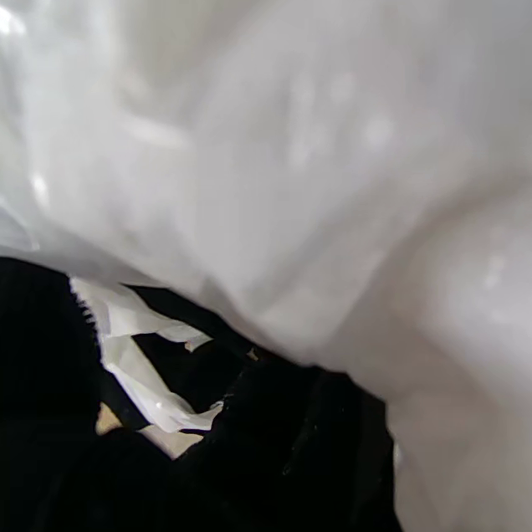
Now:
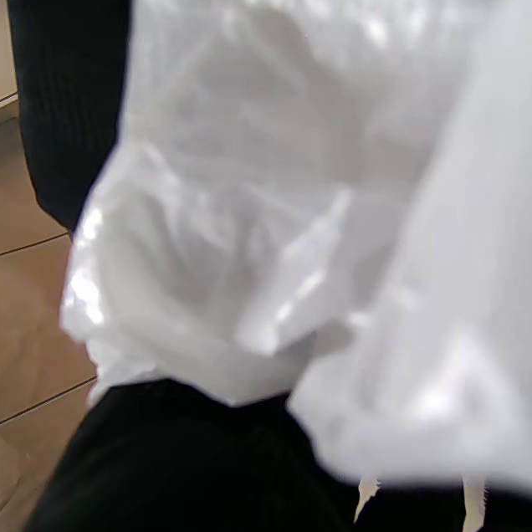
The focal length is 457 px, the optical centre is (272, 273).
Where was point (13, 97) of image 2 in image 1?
hidden
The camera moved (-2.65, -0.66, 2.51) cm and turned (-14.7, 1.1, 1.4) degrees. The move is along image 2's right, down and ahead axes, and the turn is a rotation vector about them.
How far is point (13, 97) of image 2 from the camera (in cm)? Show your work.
Match in image 1: hidden, so can't triangulate
Depth by eye: about 69.9 cm
